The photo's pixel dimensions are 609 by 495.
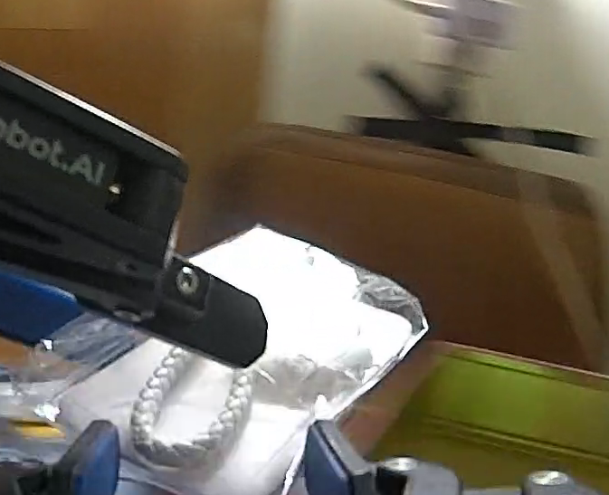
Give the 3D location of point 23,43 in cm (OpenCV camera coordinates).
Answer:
(-26.1, -19.7, 58.2)

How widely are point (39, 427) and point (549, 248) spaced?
43.4 cm

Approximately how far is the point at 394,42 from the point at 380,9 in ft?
0.11

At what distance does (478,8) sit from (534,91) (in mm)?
117

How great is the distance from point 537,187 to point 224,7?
12.83 inches

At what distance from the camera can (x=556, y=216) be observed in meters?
0.58

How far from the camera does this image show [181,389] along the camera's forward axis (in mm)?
130

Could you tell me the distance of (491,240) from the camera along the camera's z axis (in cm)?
56.6

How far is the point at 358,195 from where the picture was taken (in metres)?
0.58

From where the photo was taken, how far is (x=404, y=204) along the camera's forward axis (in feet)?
1.89

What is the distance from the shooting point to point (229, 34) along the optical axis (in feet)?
1.93

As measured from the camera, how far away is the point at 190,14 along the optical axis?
58.5 centimetres

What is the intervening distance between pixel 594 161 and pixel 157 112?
16.73 inches

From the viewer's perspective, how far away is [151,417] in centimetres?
12.5

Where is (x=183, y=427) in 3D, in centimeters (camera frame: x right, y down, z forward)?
(-2.3, 3.5, 12.6)

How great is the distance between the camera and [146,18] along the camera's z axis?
583 millimetres

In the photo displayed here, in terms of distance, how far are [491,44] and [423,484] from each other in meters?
0.53

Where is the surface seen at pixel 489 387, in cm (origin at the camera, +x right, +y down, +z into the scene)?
(13.6, 10.0, 47.3)
